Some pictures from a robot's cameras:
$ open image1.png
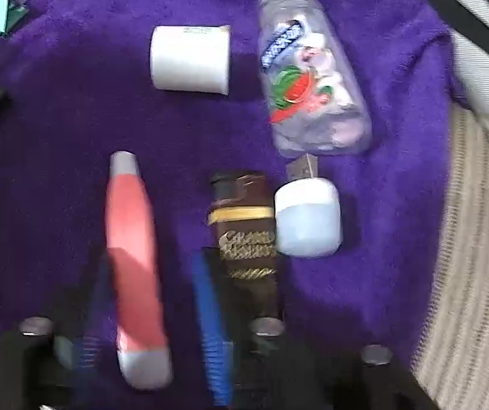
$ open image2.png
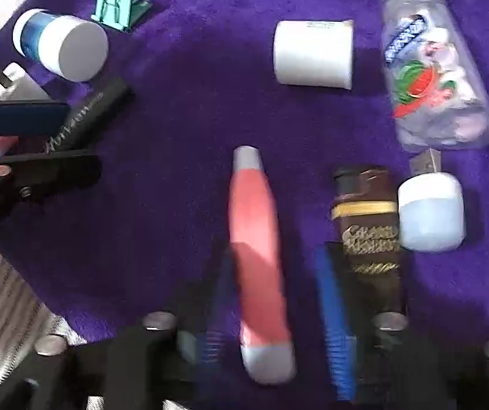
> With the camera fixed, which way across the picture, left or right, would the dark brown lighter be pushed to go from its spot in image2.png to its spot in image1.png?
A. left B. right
A
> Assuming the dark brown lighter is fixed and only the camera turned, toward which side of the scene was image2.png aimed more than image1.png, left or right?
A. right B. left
B
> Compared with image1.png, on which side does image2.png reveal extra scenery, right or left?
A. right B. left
B
